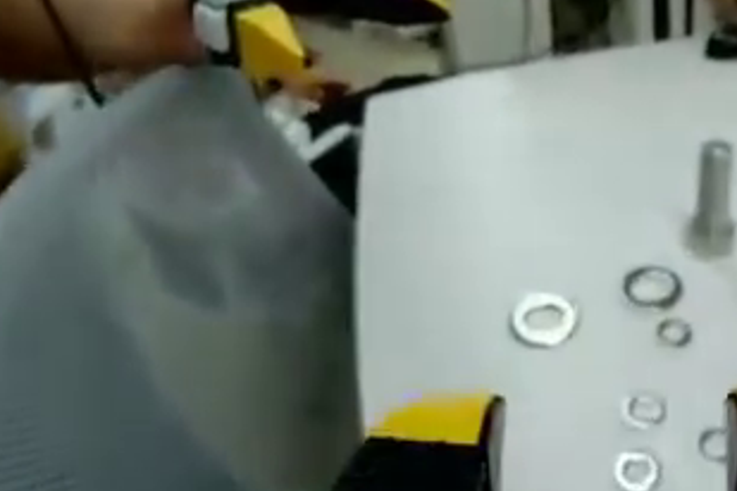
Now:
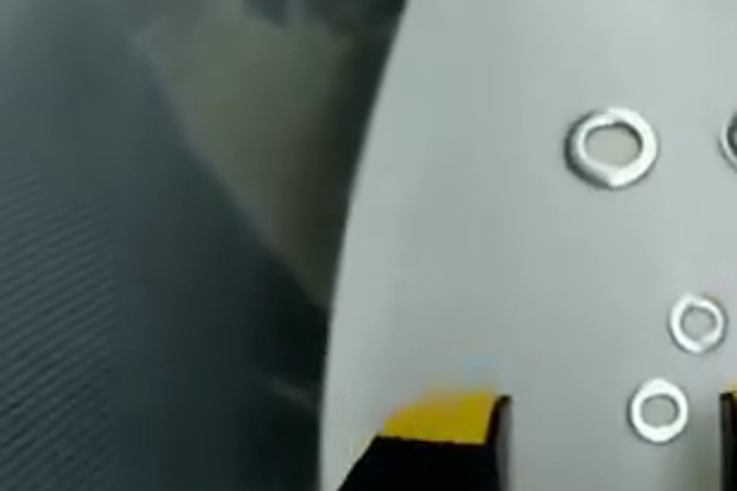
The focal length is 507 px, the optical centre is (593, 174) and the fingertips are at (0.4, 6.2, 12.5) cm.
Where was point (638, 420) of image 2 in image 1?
[621, 480]
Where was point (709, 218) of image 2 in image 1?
[626, 344]
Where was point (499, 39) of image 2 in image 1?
[436, 266]
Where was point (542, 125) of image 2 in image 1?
[488, 317]
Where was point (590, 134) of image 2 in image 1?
[525, 316]
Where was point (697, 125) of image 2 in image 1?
[600, 290]
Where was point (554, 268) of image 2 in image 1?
[528, 404]
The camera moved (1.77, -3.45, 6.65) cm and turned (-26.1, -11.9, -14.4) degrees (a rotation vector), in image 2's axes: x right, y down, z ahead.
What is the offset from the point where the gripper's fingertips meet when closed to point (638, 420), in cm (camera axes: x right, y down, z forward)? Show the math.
Match in image 1: (621, 480)
Lens distortion: too large to triangulate
Estimated depth ≈ 13.6 cm
Right of the camera ≈ 1.3 cm
Down from the camera ≈ 7.2 cm
Offset = (right, down, depth) - fingertips = (1.3, 7.2, 13.6) - (0.4, 6.2, 12.5) = (0.9, 1.0, 1.1) cm
Between the fingers? maybe
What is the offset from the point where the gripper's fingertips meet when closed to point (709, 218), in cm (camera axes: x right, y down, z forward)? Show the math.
Match in image 1: (626, 344)
Lens distortion: too large to triangulate
Estimated depth ≈ 17.5 cm
Right of the camera = (x - centre x) * depth / focal length = (709 - 593) * 17.5 / 507 = 4.0 cm
Down from the camera = (y - centre y) * depth / focal length = (218 - 174) * 17.5 / 507 = 1.5 cm
Offset = (right, down, depth) - fingertips = (4.0, 1.5, 17.5) - (0.4, 6.2, 12.5) = (3.6, -4.7, 5.0) cm
Between the fingers? no
